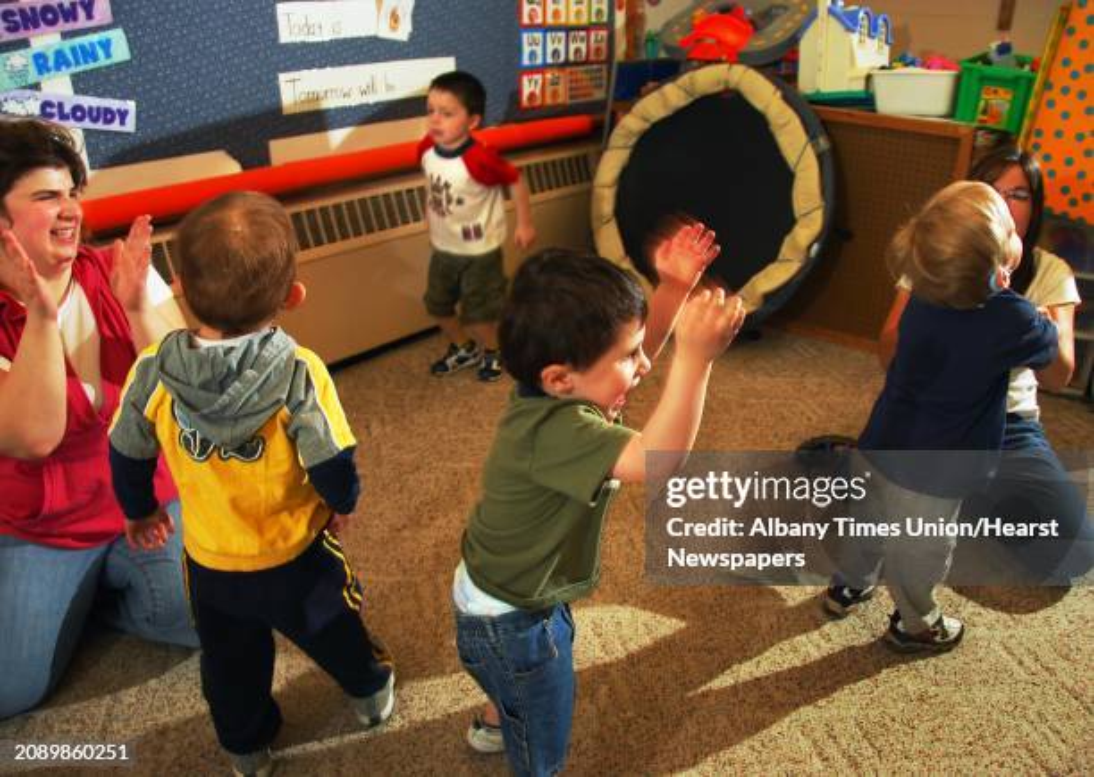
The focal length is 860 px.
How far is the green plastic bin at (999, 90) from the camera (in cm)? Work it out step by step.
Endpoints: (955, 86), (1028, 103)
Real size: about 21.5 cm
Apparent size = sqrt((1028 - 955)^2 + (103 - 86)^2) = 75 px
Distance = focal length * real size / apparent size = 860 * 21.5 / 75 = 246.5 cm
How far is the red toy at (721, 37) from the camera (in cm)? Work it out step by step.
Endpoints: (682, 37), (753, 37)
Real size: about 24.0 cm
Apparent size = 753 - 682 = 71 px
Distance = focal length * real size / apparent size = 860 * 24.0 / 71 = 290.7 cm
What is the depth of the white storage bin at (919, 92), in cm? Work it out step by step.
Endpoints: (870, 89), (954, 94)
Real size: about 25.6 cm
Apparent size = sqrt((954 - 870)^2 + (94 - 89)^2) = 84 px
Distance = focal length * real size / apparent size = 860 * 25.6 / 84 = 262.1 cm
